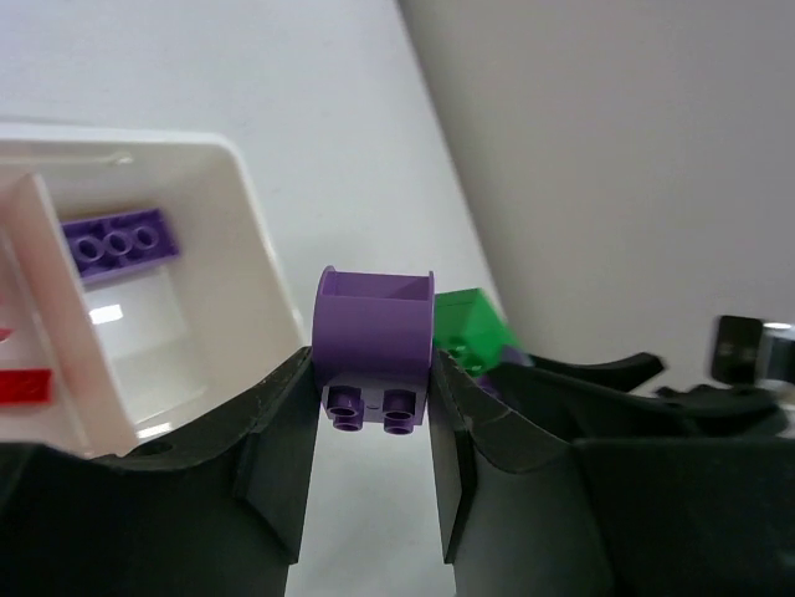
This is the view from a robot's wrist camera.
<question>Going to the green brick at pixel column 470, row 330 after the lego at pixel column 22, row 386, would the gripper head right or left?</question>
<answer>right</answer>
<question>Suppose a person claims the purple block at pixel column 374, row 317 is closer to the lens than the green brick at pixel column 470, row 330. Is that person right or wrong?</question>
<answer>right</answer>
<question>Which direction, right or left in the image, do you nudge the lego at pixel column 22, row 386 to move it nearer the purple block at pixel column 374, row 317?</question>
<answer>right</answer>
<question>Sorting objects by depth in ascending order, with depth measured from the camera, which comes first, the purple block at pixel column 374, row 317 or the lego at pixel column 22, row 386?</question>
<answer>the purple block</answer>
